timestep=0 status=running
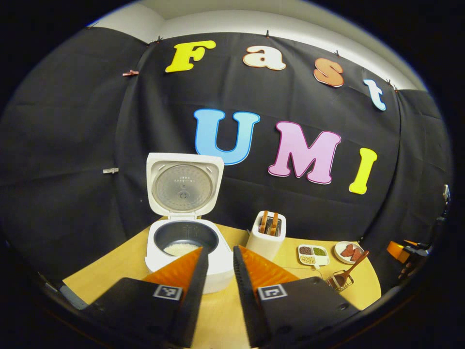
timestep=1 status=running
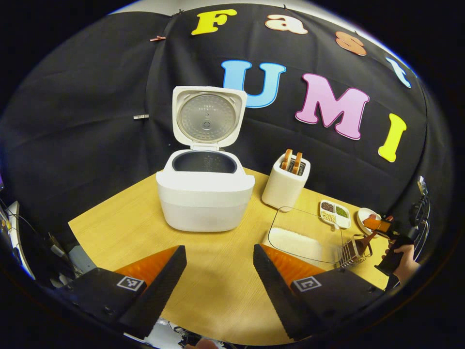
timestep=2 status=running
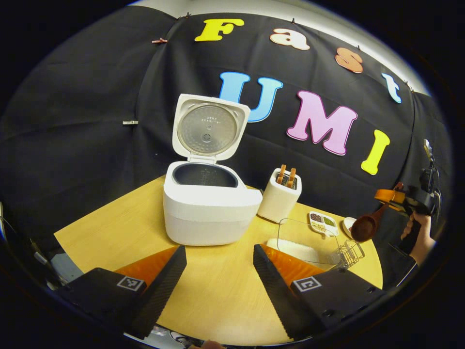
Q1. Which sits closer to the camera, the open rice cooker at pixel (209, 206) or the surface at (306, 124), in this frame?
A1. the open rice cooker at pixel (209, 206)

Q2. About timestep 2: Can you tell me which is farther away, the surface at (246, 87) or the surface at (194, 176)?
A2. the surface at (246, 87)

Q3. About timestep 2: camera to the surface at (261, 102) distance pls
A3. 0.70 m

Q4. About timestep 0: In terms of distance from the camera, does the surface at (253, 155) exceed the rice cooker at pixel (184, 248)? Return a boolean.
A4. true

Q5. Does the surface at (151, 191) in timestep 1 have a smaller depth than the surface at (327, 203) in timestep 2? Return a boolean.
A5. true

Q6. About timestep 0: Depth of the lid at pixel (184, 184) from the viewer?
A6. 0.47 m

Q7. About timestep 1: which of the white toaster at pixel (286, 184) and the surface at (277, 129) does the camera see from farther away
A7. the surface at (277, 129)

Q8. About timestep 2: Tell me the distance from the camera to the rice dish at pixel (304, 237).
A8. 0.51 m

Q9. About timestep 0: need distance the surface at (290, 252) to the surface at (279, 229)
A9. 0.21 m

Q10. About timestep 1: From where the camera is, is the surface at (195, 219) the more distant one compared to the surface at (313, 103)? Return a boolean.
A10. false

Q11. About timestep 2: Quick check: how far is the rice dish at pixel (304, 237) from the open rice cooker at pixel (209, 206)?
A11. 0.44 m

